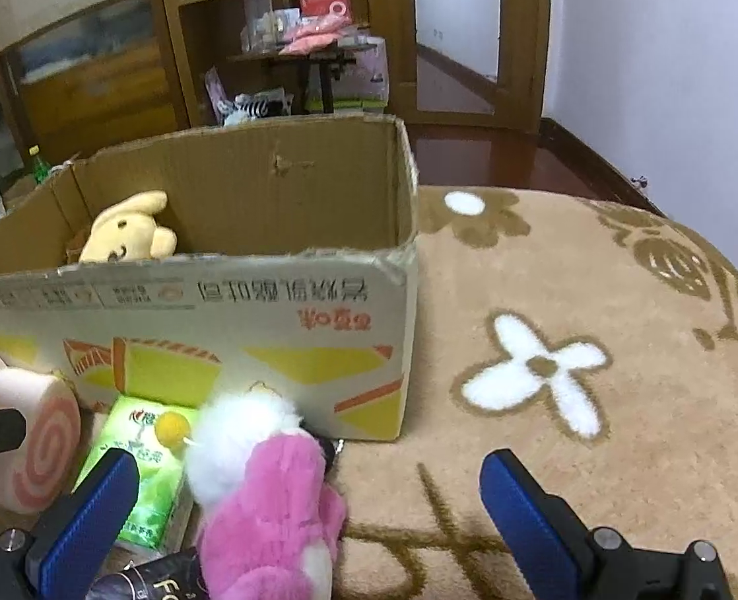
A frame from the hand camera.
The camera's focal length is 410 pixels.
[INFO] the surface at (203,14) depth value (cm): 101.5
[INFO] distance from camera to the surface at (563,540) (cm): 6.6
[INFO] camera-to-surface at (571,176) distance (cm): 156.2
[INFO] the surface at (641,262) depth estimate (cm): 29.8
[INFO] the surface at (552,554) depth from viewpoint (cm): 6.6
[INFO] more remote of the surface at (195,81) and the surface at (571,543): surface at (195,81)
